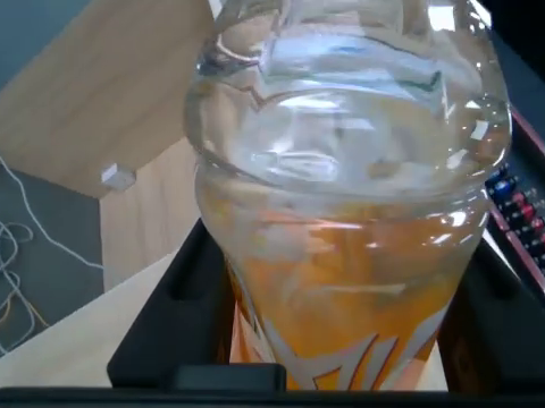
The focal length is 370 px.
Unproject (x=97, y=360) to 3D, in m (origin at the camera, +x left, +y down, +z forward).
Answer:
(0.210, 0.190, 0.467)

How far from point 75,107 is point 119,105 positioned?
12.4 cm

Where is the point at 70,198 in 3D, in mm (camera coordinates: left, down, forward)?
(742, -19, 1442)

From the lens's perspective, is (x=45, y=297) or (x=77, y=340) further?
(x=45, y=297)

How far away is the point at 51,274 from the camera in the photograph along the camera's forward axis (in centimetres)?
122.1

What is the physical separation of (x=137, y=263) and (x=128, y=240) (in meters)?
0.112

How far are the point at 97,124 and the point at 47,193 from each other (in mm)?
344

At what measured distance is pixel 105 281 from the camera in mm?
1333

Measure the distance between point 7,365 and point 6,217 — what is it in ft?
2.653

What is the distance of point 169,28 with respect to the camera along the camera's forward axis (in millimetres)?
1063

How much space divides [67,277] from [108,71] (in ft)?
2.173

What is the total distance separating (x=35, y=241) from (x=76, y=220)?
6.88 inches

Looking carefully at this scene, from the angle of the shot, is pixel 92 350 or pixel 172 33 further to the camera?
pixel 172 33

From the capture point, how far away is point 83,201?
1474 millimetres

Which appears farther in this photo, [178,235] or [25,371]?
[178,235]

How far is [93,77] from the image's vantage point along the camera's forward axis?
112.2 cm

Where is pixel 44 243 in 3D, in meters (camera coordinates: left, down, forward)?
(0.734, 0.127, 1.267)

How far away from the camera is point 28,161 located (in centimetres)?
129.4

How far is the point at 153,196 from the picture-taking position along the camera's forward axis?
1.358 metres

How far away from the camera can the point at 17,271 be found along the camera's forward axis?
1153 millimetres

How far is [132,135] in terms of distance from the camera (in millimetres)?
1313
